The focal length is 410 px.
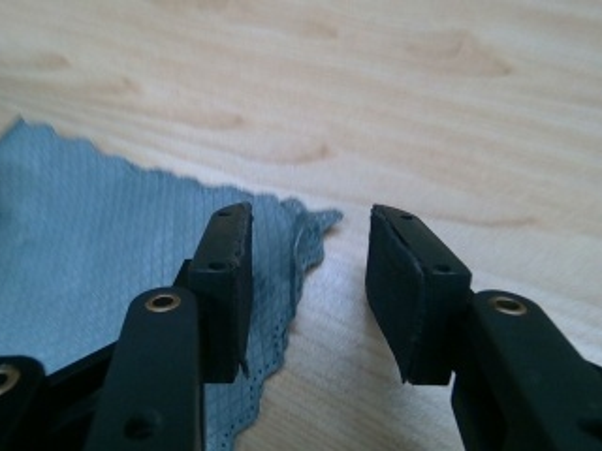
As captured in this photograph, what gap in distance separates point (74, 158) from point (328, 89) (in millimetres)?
94

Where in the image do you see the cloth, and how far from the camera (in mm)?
(51, 264), 119 mm

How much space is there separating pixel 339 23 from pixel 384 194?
0.282ft

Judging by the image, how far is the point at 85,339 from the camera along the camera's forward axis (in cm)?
10.3

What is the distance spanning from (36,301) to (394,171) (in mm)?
114

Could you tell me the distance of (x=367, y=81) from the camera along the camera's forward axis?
0.502ft

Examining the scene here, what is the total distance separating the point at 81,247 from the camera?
0.398 feet

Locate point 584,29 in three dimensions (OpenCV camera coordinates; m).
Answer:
(0.110, -0.076, 0.164)

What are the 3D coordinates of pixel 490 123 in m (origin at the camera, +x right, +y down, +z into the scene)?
(0.064, -0.035, 0.142)

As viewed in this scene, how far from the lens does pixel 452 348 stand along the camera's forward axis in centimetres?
7.4

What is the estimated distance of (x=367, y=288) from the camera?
11.2 centimetres

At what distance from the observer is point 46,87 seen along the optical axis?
0.515 ft

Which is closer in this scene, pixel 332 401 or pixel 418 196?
pixel 332 401

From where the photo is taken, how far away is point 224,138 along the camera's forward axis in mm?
141

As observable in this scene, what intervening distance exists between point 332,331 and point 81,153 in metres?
0.105

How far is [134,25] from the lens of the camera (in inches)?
6.86

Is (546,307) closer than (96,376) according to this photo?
No

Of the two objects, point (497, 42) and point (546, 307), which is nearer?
point (546, 307)
